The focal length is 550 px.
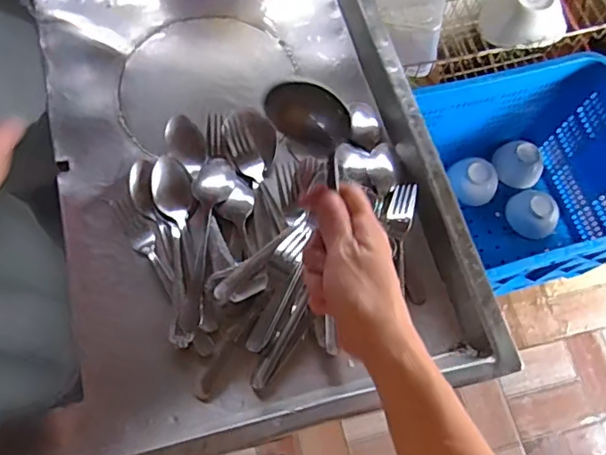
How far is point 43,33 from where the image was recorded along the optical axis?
0.60 metres

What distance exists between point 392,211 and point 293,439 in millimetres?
851

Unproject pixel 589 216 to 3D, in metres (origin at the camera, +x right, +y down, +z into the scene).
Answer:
(0.586, -0.023, 1.132)

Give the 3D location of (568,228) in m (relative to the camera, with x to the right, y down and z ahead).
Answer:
(0.566, 0.003, 1.180)

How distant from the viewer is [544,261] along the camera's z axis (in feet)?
2.93

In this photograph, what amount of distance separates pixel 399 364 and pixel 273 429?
0.16m

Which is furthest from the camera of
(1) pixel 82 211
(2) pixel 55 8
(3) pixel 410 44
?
(3) pixel 410 44

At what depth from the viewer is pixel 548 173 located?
1212 millimetres

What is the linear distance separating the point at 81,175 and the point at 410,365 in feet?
1.27

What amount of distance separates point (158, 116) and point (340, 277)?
324 millimetres

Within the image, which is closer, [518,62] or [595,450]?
[518,62]

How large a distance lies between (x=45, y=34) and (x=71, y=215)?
0.22 metres

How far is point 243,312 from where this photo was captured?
0.51 m

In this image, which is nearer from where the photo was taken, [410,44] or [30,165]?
[30,165]

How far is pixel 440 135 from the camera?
1080 mm

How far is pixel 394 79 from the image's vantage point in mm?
579

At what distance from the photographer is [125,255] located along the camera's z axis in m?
0.53

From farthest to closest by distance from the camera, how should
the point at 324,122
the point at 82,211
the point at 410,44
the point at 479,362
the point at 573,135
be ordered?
the point at 573,135, the point at 410,44, the point at 82,211, the point at 479,362, the point at 324,122

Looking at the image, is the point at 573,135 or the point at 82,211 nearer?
the point at 82,211

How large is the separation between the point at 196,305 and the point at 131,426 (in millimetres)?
118

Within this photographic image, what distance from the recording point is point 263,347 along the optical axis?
19.53 inches

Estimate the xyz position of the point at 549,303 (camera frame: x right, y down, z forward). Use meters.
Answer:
(0.613, 0.190, 1.375)

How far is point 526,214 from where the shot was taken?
116.0cm
